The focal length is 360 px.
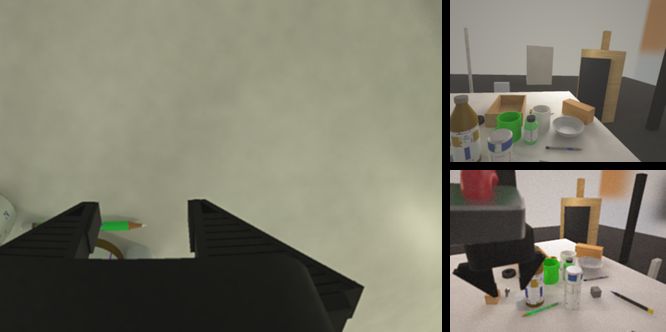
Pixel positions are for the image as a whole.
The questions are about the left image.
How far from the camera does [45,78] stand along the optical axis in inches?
11.22

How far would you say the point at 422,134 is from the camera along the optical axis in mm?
355

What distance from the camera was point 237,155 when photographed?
34.0cm

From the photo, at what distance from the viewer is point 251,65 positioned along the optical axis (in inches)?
11.97

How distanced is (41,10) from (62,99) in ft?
0.27

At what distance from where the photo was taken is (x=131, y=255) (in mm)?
359

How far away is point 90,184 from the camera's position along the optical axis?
13.23 inches

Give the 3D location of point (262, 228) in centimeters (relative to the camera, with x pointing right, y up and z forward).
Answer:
(4.5, -6.6, 38.1)

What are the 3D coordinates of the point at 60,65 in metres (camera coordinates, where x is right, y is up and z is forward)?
(-0.138, 0.088, 0.282)

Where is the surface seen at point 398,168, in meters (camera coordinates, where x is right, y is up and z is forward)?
(0.198, -0.003, 0.370)

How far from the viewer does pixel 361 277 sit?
0.44 meters

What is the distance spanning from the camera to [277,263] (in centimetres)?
5.4

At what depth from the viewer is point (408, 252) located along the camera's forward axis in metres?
0.43
